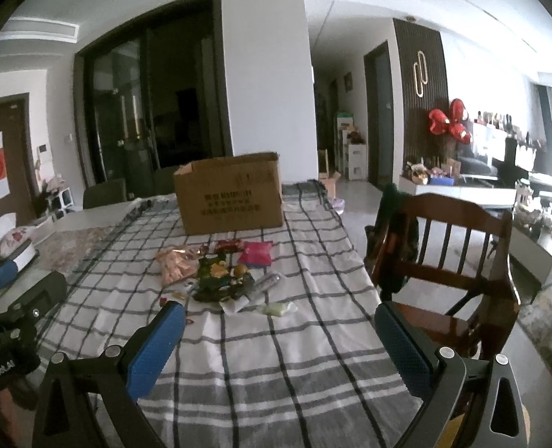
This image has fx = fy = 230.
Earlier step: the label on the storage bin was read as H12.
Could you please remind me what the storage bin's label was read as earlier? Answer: It was H12
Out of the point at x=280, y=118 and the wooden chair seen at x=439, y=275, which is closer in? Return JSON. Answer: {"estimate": "wooden chair seen at x=439, y=275"}
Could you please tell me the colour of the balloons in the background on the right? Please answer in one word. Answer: Red
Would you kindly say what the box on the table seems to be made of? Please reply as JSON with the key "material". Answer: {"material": "cardboard"}
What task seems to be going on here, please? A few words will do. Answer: Picking up items from a table
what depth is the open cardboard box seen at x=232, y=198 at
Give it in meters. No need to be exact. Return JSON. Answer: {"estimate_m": 0.5}
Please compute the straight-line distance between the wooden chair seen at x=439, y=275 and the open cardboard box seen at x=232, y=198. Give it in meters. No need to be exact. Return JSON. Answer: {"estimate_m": 0.5}
